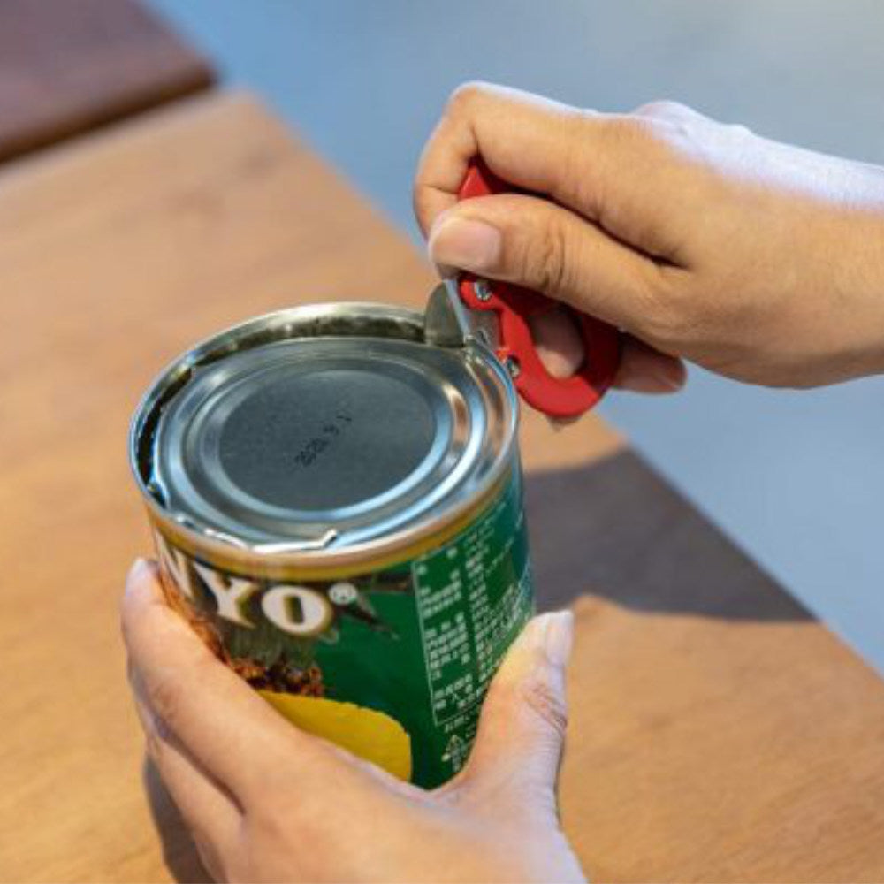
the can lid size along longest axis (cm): 8.4
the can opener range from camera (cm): 57.9
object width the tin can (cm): 8.2
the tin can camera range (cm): 49.5
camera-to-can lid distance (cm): 51.9
